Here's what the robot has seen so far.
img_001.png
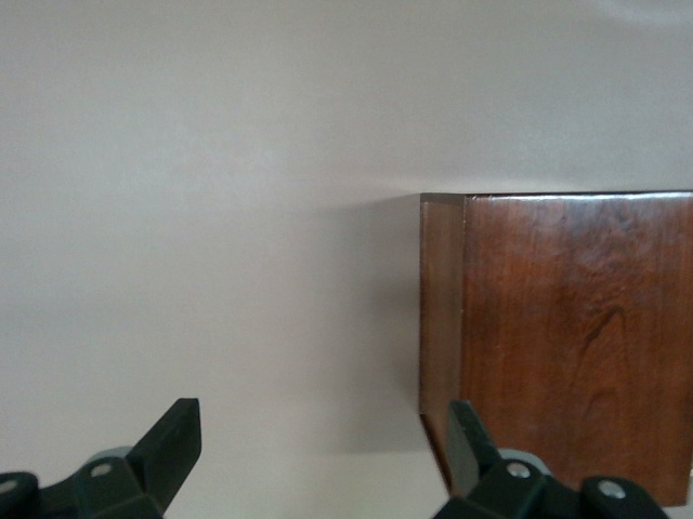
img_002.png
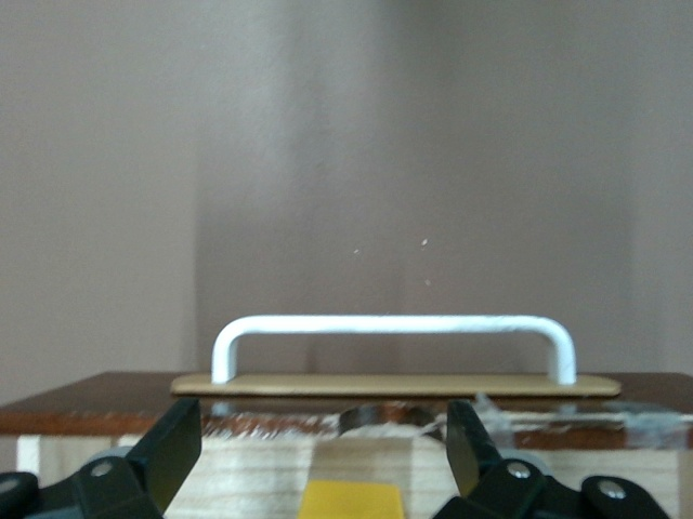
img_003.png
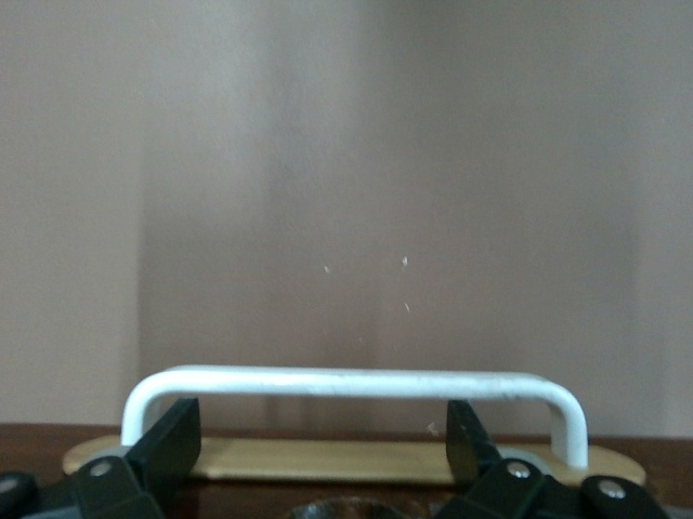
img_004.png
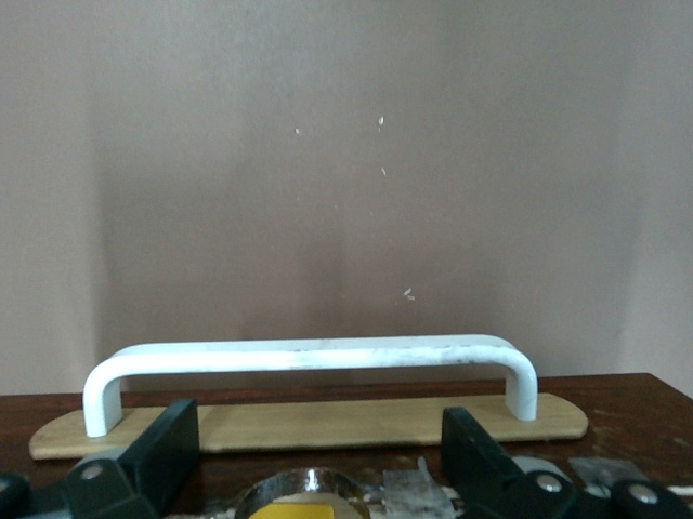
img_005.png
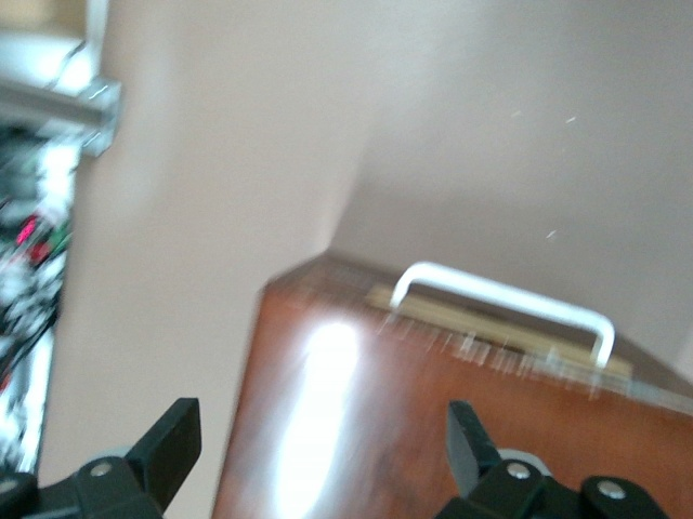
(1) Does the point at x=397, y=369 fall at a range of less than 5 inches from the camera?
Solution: No
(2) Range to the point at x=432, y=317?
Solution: Roughly 12.2 inches
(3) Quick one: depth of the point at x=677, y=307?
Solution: Roughly 17.5 inches
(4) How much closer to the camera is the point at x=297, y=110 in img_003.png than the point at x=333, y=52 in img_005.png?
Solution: 6.9 inches
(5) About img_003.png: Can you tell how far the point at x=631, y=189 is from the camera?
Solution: Roughly 11.6 inches
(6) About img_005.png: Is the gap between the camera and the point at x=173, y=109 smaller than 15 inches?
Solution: No
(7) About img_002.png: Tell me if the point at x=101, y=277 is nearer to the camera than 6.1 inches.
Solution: No
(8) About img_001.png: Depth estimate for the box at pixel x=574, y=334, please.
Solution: Roughly 16.6 inches
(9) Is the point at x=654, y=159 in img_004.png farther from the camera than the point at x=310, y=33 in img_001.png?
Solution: No
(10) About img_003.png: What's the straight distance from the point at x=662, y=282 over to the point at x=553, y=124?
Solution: Roughly 5.4 inches
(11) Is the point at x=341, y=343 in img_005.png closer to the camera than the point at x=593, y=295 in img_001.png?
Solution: Yes
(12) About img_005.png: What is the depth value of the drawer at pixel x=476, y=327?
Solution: Roughly 12.4 inches
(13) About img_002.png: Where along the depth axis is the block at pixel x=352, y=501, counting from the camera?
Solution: Roughly 8.6 inches
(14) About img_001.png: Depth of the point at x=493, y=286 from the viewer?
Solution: Roughly 16.1 inches
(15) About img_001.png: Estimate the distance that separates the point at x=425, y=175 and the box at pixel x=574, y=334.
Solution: Roughly 11.4 inches
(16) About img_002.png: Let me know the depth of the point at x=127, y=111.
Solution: Roughly 13.6 inches
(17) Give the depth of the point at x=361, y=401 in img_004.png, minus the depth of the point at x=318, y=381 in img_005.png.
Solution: -4.2 inches
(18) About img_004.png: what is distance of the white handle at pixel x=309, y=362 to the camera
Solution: Roughly 6.6 inches
